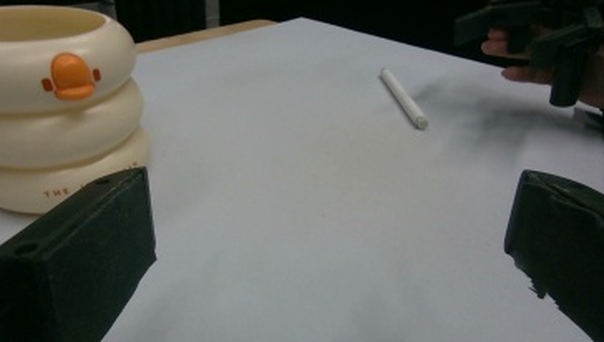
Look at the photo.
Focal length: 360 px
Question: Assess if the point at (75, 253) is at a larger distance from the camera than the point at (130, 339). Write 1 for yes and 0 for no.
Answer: 0

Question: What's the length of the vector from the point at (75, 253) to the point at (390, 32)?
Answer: From the point at (75, 253) to the point at (390, 32) it is 98.7cm.

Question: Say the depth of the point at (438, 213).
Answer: Relative to the camera, the point at (438, 213) sits at a depth of 25.2cm.

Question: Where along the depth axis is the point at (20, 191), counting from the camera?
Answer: The picture puts the point at (20, 191) at a depth of 19.4cm.

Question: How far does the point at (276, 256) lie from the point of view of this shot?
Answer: The point at (276, 256) lies at roughly 20.6cm from the camera.

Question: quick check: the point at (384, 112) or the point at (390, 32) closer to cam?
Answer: Between the point at (384, 112) and the point at (390, 32), the one that comes first in depth is the point at (384, 112).

